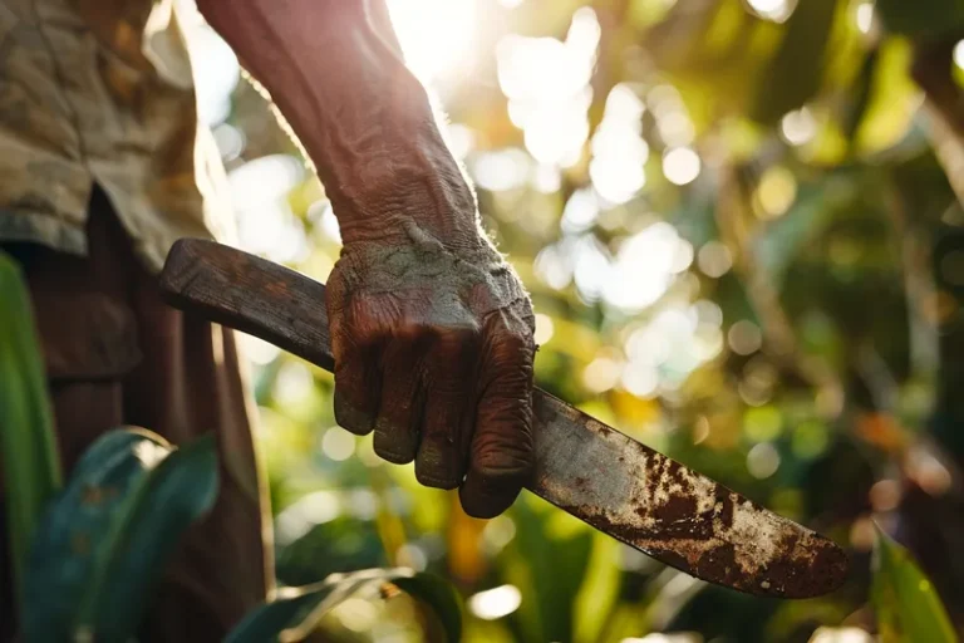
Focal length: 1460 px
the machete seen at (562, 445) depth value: 35.1 in
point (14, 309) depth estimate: 43.7 in
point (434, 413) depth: 34.3 in
